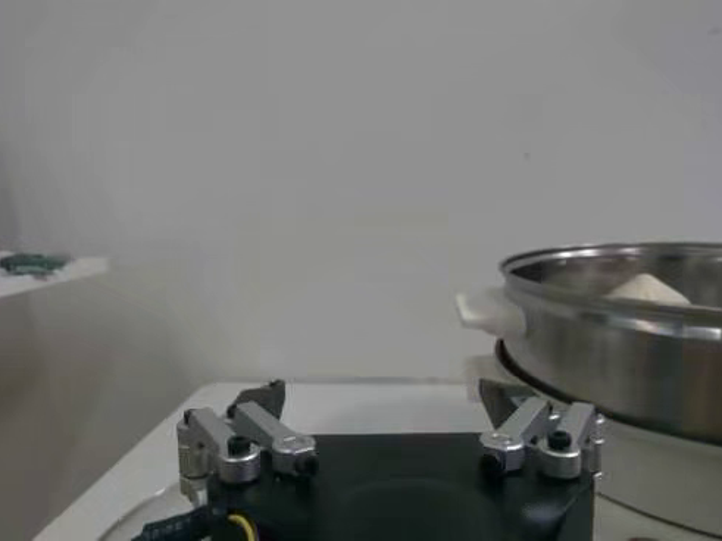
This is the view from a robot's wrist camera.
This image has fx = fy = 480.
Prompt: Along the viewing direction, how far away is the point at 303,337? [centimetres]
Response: Approximately 73 cm.

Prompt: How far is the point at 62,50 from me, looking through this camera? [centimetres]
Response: 70 cm.

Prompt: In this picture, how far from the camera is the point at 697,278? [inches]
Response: Approximately 18 in.

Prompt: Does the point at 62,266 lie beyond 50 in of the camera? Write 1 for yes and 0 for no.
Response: 0

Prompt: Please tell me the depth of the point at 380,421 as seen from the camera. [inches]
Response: Around 24 in.

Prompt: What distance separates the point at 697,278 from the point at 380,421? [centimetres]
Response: I get 37 cm.

